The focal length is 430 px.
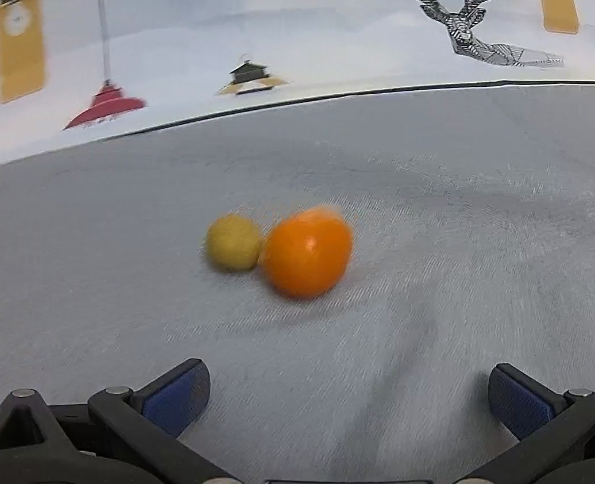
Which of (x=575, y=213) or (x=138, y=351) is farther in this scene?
(x=575, y=213)

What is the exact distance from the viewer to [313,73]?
356 millimetres

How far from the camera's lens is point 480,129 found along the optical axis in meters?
0.27

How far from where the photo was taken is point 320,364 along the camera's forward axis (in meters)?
0.15

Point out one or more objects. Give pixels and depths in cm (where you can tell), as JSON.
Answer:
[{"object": "white printed band", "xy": [297, 22]}, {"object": "grey bedspread", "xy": [526, 235], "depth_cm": 18.6}, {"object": "small yellow fruit", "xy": [233, 243], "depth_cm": 18.8}, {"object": "orange fruit", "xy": [308, 252], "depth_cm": 16.5}]

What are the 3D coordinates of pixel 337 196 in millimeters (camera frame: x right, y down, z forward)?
(21, -24, 223)

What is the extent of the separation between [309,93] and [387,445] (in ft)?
0.91

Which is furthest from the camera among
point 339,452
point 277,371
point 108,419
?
point 277,371

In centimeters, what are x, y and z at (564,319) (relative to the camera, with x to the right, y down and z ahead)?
(10.6, 3.0, 14.6)

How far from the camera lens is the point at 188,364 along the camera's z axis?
0.414ft

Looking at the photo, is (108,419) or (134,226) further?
(134,226)

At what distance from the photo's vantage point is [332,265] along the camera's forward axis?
169 mm

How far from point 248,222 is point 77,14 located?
1.095 ft

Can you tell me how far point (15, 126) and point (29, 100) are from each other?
0.03m

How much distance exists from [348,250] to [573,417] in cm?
11.6

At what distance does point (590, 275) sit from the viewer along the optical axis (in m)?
0.16

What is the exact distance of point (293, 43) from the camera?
1.252 ft

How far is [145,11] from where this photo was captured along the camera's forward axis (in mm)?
357
